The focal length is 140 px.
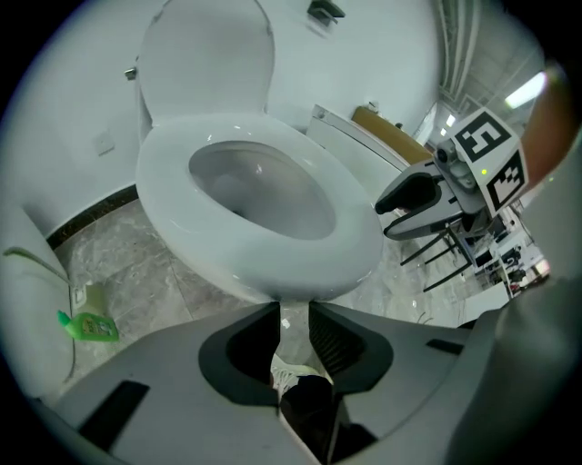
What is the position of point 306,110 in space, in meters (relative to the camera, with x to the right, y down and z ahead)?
(0.091, -0.858, 0.760)

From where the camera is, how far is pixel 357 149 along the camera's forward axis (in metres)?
0.618

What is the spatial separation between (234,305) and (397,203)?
1.699 feet

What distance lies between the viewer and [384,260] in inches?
30.74

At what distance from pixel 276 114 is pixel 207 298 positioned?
1.012 meters

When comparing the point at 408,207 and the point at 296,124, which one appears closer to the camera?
the point at 408,207

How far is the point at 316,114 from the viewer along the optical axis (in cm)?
63.8

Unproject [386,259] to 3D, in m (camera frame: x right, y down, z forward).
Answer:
(0.607, 0.164, 0.792)

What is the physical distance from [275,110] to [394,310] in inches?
52.52

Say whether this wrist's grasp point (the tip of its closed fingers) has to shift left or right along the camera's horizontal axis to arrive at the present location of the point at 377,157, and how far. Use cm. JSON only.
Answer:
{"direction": "right", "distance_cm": 41.8}

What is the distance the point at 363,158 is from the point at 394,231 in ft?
2.182

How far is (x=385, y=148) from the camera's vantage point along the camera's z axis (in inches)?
20.78

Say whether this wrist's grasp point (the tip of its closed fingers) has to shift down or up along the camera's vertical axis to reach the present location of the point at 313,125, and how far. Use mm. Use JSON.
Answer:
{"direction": "up", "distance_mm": 702}

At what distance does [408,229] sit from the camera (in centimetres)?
13.9

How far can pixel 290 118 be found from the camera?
0.758 meters

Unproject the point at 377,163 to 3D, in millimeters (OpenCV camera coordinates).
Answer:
(433, -364, 592)

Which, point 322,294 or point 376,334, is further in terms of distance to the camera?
point 322,294

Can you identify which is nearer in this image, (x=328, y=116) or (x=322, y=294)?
(x=322, y=294)

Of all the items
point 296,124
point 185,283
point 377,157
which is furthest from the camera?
point 296,124

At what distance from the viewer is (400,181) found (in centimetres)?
17.5

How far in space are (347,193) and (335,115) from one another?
714 mm

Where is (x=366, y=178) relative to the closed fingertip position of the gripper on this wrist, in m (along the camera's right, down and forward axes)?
(0.398, -0.363, 0.572)

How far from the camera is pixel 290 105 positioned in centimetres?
67.8

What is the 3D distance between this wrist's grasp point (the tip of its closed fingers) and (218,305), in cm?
42.4

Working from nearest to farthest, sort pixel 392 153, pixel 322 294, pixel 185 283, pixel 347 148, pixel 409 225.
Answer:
pixel 322 294, pixel 409 225, pixel 185 283, pixel 392 153, pixel 347 148

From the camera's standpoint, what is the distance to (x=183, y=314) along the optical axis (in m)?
0.335

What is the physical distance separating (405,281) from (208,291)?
1091mm
